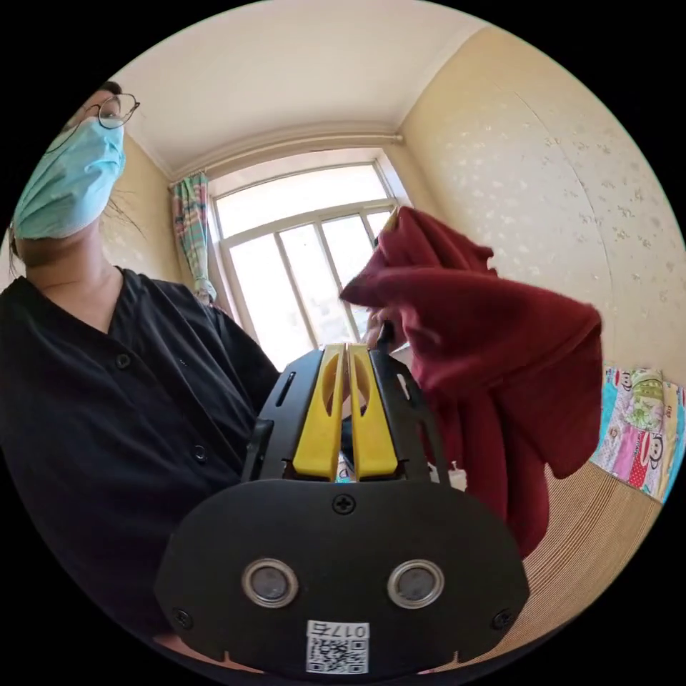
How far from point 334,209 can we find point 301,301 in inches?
37.94

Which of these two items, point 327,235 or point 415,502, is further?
point 327,235

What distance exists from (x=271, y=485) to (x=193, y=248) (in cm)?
177.1

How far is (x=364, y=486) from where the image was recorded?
1.88 inches

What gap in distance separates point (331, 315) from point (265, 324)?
0.60 m

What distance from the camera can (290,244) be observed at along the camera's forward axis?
1667 millimetres

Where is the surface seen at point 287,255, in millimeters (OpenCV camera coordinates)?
(-475, -840, 1672)

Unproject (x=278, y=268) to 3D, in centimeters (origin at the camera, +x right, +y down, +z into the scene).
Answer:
(-55.4, -71.6, 167.0)

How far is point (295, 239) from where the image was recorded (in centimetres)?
166.9

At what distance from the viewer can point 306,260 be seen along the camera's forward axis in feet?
5.58

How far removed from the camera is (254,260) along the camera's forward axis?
5.344 feet

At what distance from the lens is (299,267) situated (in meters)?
1.70

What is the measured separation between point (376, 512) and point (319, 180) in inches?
93.44

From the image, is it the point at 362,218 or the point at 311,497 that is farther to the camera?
the point at 362,218

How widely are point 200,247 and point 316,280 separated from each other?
102.8cm

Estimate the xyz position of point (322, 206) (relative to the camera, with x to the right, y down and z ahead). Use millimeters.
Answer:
(-165, -1362, 1650)

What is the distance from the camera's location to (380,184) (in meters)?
1.70

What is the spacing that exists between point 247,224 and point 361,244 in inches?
44.17

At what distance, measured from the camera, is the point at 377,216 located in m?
1.73

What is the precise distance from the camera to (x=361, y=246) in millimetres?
1745
